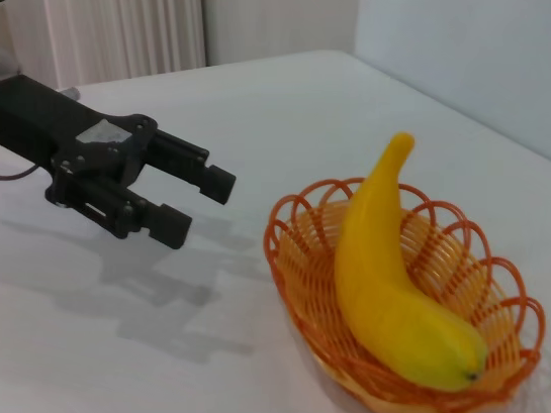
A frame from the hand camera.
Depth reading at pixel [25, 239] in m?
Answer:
about 0.425 m
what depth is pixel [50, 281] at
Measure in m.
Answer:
about 0.384 m
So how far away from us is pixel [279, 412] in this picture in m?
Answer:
about 0.297 m
